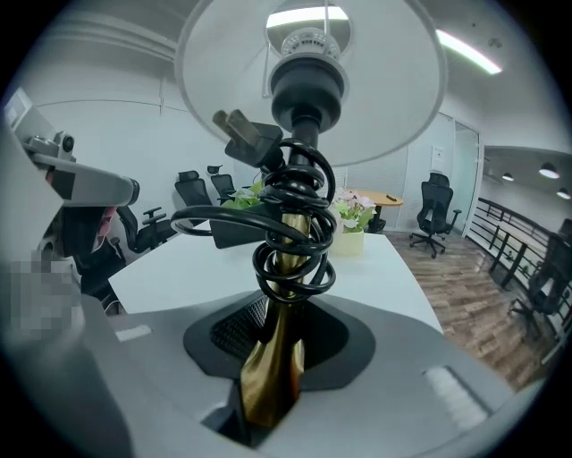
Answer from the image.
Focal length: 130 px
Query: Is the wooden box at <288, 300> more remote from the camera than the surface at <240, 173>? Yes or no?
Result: Not in view
Query: Find the distance between the brass stem at <278, 350> and the camera. (in mm) Leave out the unit.
Result: 79
Query: is the surface at <228, 293> further away than 200mm from cam
Yes or no?
Result: Yes
